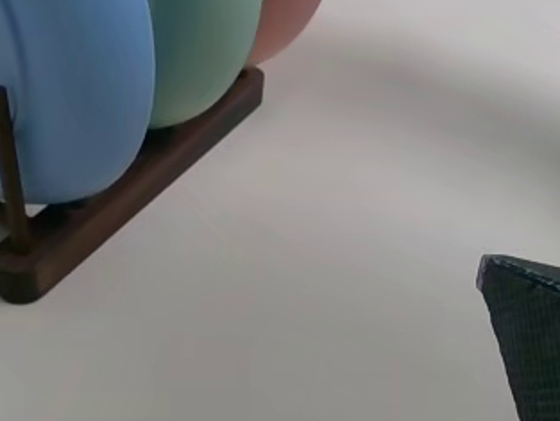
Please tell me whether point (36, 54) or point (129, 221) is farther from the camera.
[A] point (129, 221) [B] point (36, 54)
A
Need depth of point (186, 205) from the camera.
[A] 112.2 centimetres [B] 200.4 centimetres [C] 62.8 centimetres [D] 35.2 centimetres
D
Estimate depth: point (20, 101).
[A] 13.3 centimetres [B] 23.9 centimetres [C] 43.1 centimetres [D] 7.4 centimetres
B
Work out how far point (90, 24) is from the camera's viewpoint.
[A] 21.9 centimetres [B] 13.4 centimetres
A
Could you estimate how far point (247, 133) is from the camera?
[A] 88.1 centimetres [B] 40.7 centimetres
B
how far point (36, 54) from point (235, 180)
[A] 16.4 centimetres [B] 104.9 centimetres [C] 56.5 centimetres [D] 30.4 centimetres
A
